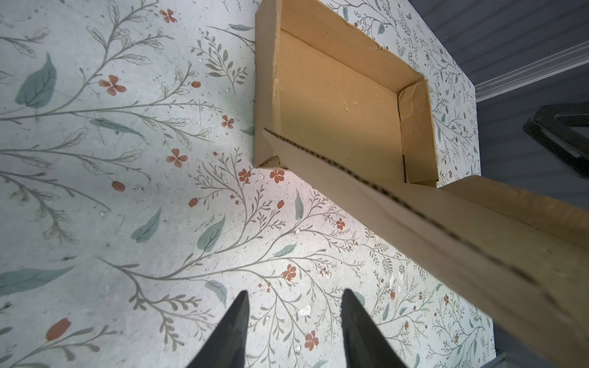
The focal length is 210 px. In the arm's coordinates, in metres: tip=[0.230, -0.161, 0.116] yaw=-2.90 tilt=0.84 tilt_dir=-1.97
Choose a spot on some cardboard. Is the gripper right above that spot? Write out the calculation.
Cardboard: at (342, 97)
Where the gripper would land: (225, 266)
Gap right in the picture ≈ 0.148 m
Gap up in the picture ≈ 0.193 m
Picture right, in the arm's axes = (cos(yaw), sin(yaw)) = (cos(-2.90), sin(-2.90)) = (-0.971, -0.239)
Picture up, in the arm's axes = (-sin(yaw), cos(yaw)) = (0.239, -0.971)
Move = gap right · picture right + gap up · picture up = 0.148 · (-0.971, -0.239) + 0.193 · (0.239, -0.971) = (-0.098, -0.223) m
Goal = tip + move = (0.230, -0.161) + (-0.098, -0.223) = (0.132, -0.384) m
Length of the move = √((-0.098)² + (-0.223)²) = 0.244 m
Lined up (within 0.02 m)? 0.244 ≥ 0.02, so no
